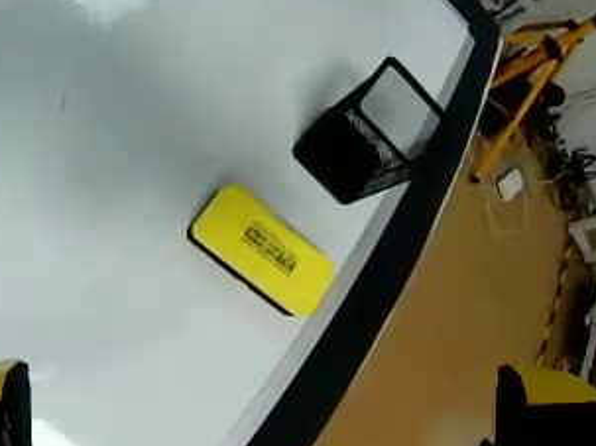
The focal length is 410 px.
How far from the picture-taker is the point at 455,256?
1.58m

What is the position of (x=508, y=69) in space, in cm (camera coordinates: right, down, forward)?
(94.8, -65.5, 158.0)

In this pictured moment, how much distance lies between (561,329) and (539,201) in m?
0.72

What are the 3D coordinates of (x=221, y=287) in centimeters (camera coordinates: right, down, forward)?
(-5.6, 4.9, 30.2)

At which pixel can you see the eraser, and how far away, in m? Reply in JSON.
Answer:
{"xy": [258, 248], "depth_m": 0.299}

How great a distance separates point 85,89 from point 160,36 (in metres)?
0.08

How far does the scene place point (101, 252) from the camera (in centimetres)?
26.4

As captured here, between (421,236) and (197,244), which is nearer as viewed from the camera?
(197,244)

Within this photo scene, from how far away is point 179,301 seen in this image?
28.5 cm

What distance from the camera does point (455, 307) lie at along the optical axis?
1.53 m

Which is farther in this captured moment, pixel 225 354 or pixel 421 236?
pixel 421 236

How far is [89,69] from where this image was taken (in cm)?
28.2

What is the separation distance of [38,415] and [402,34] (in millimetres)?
547

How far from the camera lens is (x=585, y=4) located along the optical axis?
156.0 cm

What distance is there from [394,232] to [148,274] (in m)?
0.23

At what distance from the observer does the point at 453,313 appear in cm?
152.1

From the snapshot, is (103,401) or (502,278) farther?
(502,278)

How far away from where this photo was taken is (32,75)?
0.26 meters
